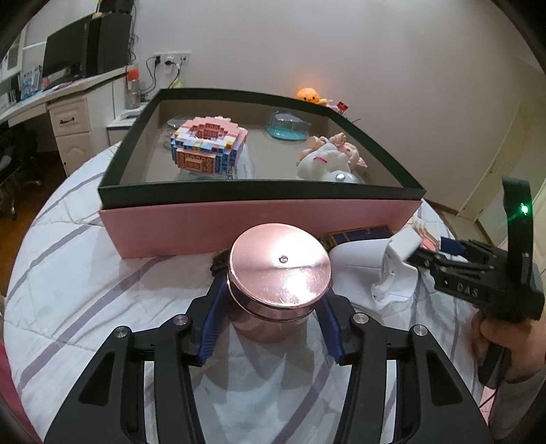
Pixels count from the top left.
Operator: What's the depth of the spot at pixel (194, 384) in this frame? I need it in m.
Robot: Approximately 0.080 metres.
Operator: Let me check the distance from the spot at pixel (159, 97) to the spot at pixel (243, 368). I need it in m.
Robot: Approximately 0.310 metres.
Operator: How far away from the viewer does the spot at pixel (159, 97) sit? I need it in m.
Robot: Approximately 0.220 metres.
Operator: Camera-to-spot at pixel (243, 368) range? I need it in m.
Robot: Approximately 0.094 metres.
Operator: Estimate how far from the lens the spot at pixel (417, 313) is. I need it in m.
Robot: Approximately 0.139 metres.
